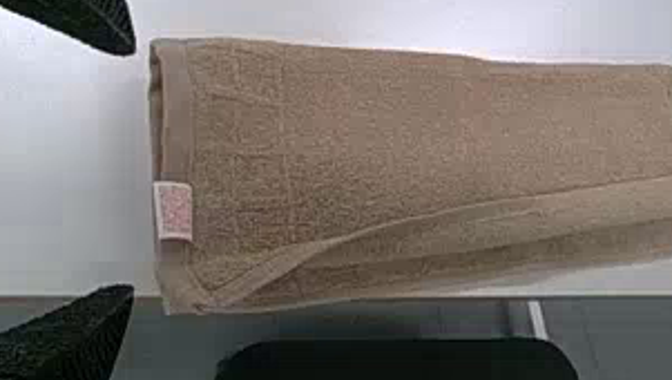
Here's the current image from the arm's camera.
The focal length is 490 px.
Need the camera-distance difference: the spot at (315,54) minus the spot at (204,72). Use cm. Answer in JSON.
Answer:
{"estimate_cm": 4.3}
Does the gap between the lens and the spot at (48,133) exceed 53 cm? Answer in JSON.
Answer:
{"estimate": false}
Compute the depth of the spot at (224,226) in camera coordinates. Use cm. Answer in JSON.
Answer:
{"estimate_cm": 24.7}
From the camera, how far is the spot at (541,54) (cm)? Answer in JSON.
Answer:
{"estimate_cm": 39.4}
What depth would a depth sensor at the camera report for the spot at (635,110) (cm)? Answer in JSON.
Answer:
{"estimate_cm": 39.3}
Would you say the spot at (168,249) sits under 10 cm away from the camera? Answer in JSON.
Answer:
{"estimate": false}
